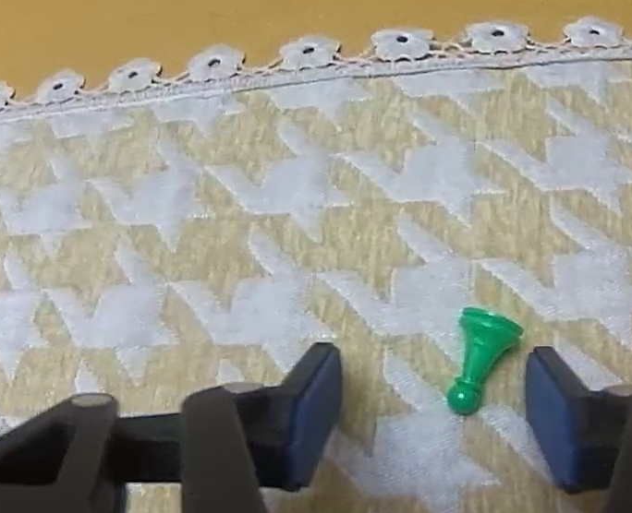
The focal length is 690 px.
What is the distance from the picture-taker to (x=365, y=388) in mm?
177

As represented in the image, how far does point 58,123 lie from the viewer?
0.837ft

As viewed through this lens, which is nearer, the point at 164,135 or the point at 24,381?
the point at 24,381

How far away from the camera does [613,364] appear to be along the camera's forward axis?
0.166m

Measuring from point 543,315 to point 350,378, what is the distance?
0.054 metres

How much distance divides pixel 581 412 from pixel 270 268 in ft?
0.390

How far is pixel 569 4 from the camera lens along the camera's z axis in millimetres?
241

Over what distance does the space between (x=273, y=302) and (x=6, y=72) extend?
182mm

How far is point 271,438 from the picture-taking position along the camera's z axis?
104 millimetres

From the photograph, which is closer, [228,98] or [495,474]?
[495,474]

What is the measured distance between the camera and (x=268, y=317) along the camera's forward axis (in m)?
0.194

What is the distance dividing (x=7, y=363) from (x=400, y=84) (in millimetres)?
161

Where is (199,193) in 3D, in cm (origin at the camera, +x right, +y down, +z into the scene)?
(-3.9, -2.0, 22.3)

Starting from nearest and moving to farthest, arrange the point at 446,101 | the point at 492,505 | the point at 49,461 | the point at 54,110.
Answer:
the point at 49,461 → the point at 492,505 → the point at 446,101 → the point at 54,110

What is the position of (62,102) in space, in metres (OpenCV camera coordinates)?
(-0.104, -0.059, 0.261)

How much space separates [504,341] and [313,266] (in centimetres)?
6.1

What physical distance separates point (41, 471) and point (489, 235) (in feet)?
0.474

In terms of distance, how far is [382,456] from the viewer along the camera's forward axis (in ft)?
0.547

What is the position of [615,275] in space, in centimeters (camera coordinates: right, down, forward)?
(8.3, 0.6, 17.9)

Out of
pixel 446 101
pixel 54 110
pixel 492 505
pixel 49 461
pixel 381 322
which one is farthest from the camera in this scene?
pixel 54 110

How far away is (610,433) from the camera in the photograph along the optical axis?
9.2cm

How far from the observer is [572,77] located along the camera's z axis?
22.0cm

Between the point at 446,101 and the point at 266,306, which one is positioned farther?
the point at 446,101
